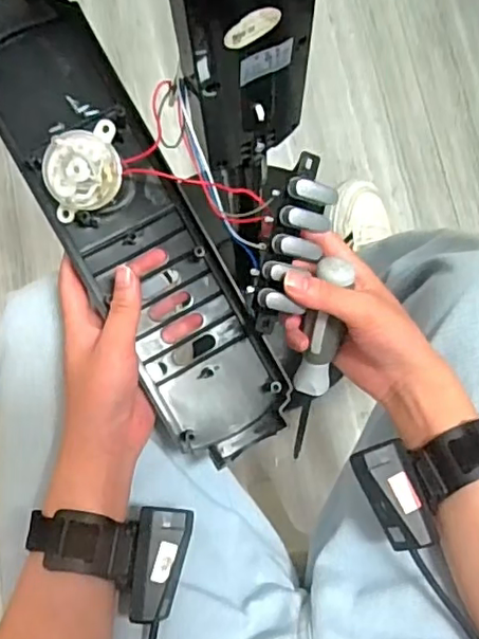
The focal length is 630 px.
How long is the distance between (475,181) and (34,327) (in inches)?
35.56

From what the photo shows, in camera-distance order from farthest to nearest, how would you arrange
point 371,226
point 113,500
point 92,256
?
1. point 371,226
2. point 92,256
3. point 113,500

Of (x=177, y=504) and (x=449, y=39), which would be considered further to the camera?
(x=449, y=39)

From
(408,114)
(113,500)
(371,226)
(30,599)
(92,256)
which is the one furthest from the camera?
(408,114)

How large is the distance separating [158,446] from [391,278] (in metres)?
0.301

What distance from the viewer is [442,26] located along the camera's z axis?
3.934 ft

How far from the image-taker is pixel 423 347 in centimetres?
41.8

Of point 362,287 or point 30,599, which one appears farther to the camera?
point 362,287

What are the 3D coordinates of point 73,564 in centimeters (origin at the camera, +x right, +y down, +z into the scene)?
(-9.9, 14.6, 36.9)

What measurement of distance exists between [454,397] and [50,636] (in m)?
0.291

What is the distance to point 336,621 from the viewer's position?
418mm

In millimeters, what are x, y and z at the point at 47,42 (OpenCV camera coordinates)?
(-134, -193, 451)

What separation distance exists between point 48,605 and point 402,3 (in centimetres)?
122.4

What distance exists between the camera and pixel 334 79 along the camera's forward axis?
1163mm

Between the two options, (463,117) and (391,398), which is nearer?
(391,398)

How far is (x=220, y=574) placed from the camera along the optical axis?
0.457 m

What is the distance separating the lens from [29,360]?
1.497 ft

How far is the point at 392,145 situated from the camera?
1134mm

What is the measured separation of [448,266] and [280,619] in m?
0.301

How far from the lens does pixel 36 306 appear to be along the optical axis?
18.42 inches

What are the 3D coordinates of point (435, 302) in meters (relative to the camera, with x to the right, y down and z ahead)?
(0.154, -0.013, 0.491)

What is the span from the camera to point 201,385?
1.509 feet

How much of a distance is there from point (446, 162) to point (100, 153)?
858 millimetres
